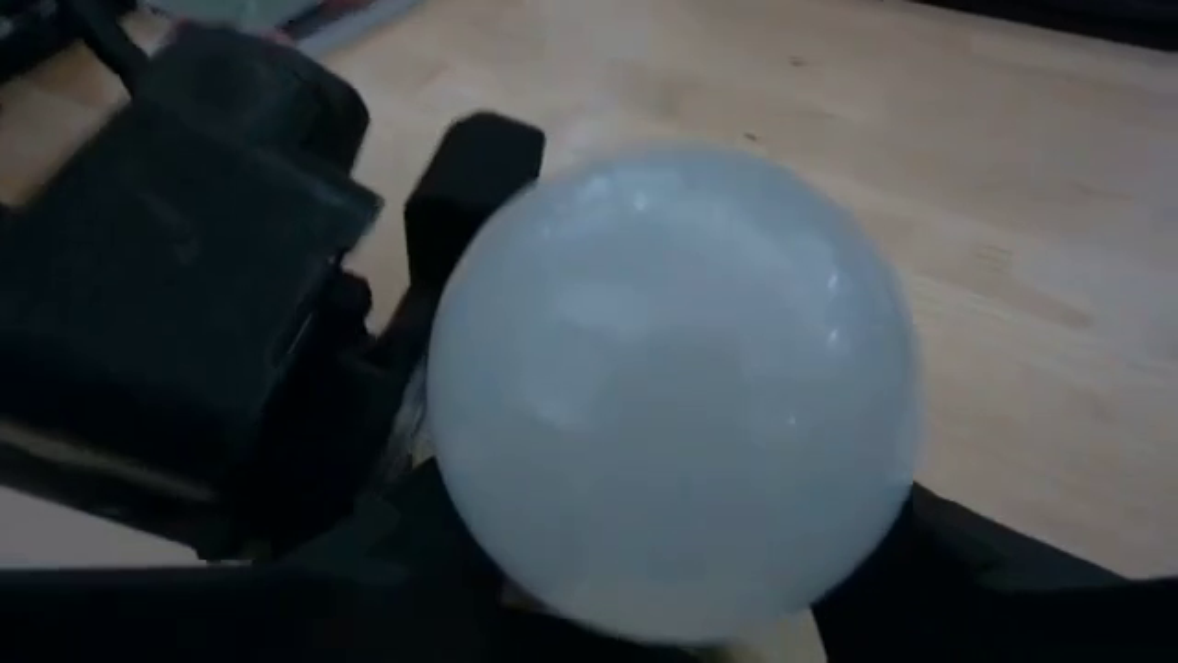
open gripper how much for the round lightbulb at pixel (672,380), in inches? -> 2.4 in
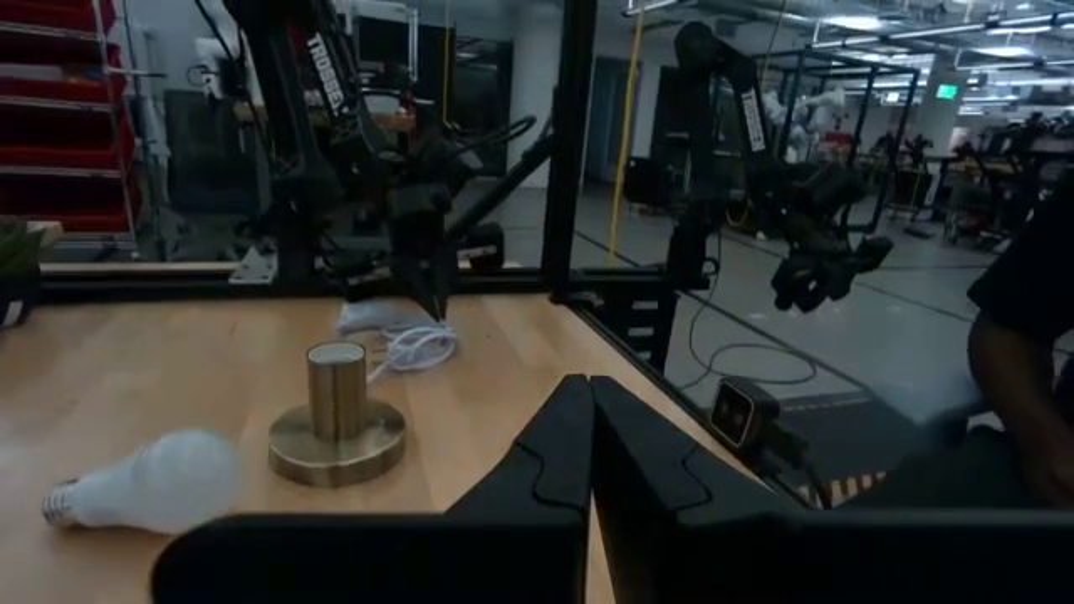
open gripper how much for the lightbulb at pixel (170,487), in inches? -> 1.8 in
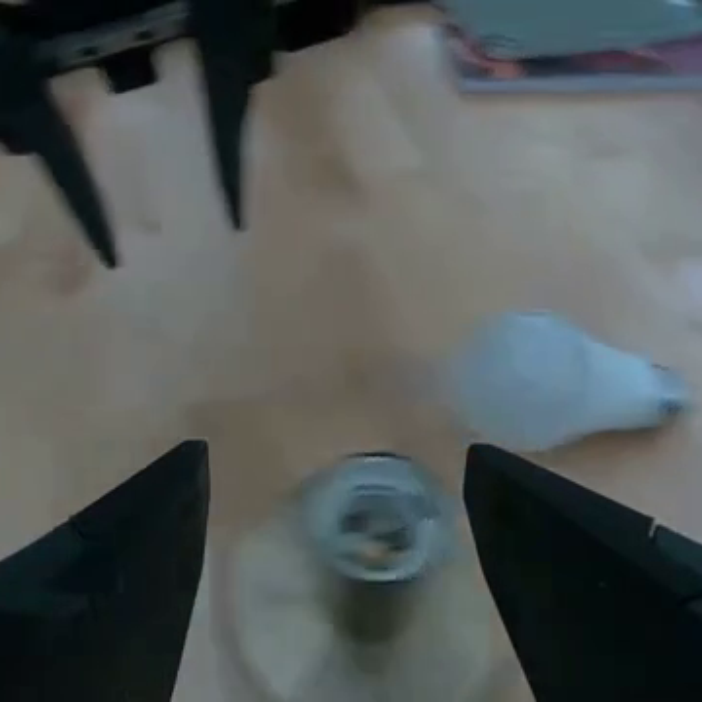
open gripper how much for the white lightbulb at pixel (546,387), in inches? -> 1.9 in
